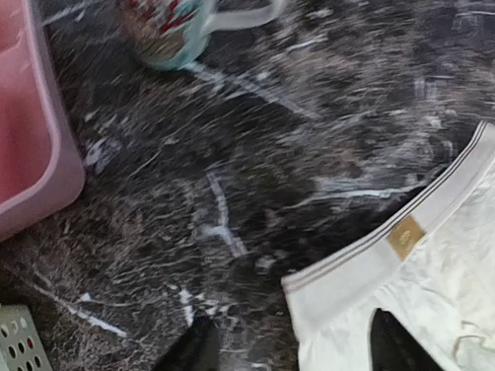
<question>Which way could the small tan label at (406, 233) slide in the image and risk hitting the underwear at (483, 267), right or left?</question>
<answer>right</answer>
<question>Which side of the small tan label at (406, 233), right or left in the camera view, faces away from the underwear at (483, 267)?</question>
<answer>left</answer>
